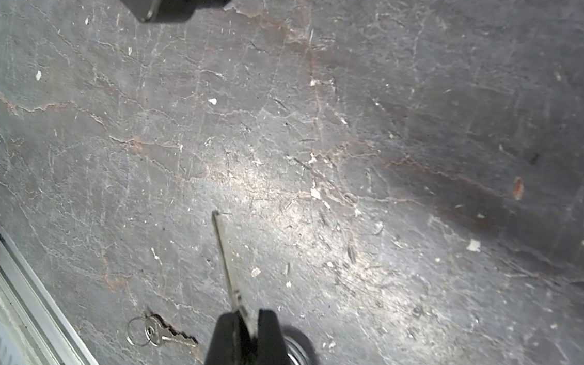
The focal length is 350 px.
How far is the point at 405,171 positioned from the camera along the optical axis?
151 millimetres

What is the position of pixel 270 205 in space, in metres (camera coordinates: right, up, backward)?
(-0.012, -0.010, -0.180)

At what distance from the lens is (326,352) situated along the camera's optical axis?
0.597 ft

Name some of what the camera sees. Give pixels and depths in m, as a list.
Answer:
- key [226,257]: 0.191 m

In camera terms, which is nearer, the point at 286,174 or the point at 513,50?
the point at 513,50

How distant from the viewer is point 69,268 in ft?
0.872

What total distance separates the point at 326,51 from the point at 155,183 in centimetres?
12.9

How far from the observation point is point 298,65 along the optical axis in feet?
0.524

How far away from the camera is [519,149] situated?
13.4 cm

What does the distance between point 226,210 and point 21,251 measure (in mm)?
237

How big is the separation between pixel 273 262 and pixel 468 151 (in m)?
0.102

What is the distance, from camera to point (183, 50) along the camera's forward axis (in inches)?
7.25

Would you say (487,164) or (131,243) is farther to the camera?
(131,243)

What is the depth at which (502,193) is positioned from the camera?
0.456 ft

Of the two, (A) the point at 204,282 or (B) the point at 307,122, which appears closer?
(B) the point at 307,122

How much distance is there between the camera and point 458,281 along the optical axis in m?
0.151

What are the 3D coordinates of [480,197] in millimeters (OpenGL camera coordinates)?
(70, -4, -142)

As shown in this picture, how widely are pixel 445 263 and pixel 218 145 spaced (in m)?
0.117
